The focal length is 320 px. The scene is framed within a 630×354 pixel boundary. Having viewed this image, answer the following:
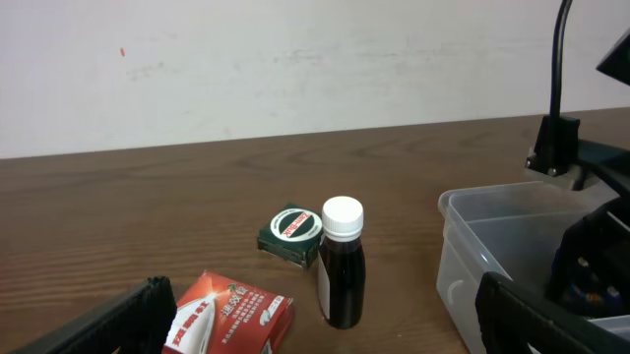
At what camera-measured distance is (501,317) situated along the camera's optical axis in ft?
0.272

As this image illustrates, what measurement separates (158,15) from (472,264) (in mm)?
533

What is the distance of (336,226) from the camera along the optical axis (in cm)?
22.4

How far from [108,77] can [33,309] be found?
369mm

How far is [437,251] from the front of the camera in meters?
0.344

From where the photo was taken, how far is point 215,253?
0.352 meters

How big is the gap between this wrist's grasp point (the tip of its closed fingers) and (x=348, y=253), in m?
0.142

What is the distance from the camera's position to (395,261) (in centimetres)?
33.6

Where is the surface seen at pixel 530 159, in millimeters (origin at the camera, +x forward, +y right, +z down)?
(238, 159, -14)

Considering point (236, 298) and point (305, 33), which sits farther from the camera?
point (305, 33)

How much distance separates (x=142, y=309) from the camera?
3.11 inches

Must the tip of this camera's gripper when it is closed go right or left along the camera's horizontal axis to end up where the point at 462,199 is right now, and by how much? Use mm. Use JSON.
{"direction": "right", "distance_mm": 114}

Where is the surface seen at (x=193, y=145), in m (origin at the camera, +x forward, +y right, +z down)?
(0.598, -0.232, -0.062)

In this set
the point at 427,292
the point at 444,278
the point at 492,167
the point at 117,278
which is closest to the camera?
the point at 444,278

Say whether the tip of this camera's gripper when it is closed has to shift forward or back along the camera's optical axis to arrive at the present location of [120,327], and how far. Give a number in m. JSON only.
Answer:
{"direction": "back", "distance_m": 0.024}

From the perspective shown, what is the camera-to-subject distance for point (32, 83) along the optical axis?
1.655 feet

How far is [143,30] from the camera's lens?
488 mm

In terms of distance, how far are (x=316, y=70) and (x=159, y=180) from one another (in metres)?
0.314

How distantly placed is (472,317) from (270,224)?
0.211 metres

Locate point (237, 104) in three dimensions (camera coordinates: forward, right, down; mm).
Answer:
(567, -142, -130)

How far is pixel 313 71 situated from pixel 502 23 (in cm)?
34.6

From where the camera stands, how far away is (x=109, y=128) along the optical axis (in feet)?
1.834

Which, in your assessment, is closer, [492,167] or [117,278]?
[117,278]

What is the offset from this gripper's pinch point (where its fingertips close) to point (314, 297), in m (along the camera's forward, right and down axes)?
(0.204, -0.002, 0.078)

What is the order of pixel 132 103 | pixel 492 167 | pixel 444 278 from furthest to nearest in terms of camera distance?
pixel 132 103 → pixel 492 167 → pixel 444 278

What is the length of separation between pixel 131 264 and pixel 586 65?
0.854 m

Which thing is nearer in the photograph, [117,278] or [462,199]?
[462,199]
